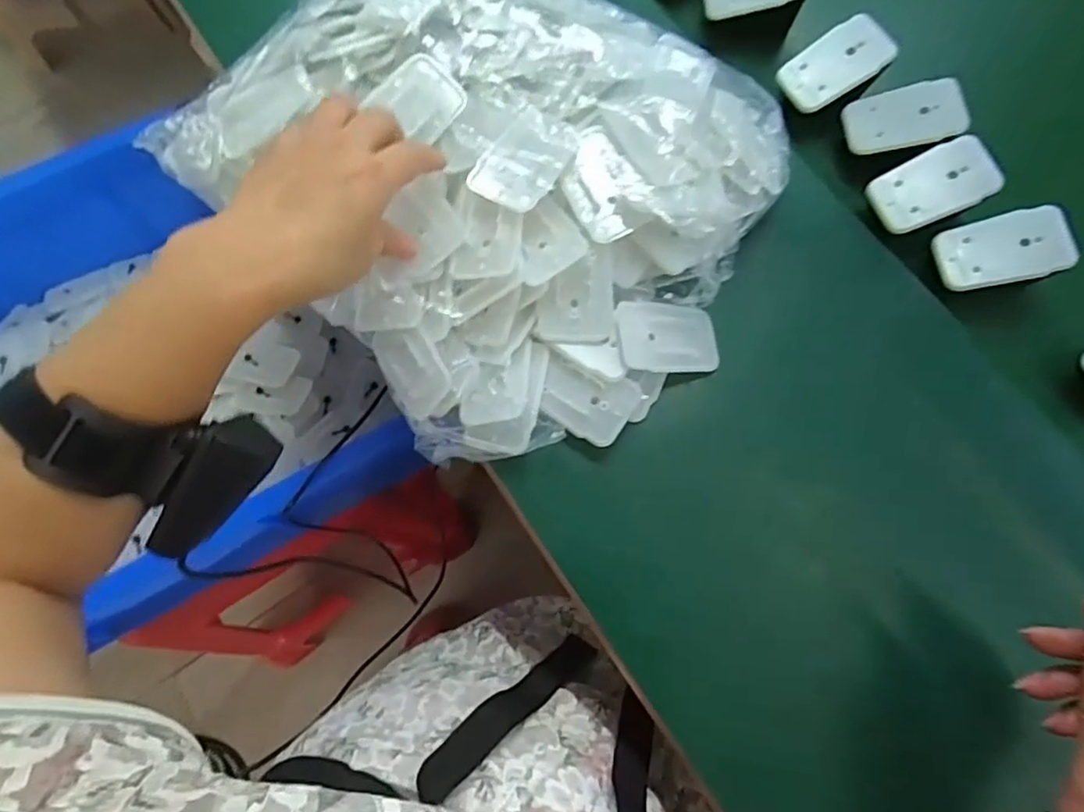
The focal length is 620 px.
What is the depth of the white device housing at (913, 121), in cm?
41.1
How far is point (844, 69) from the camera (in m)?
0.42
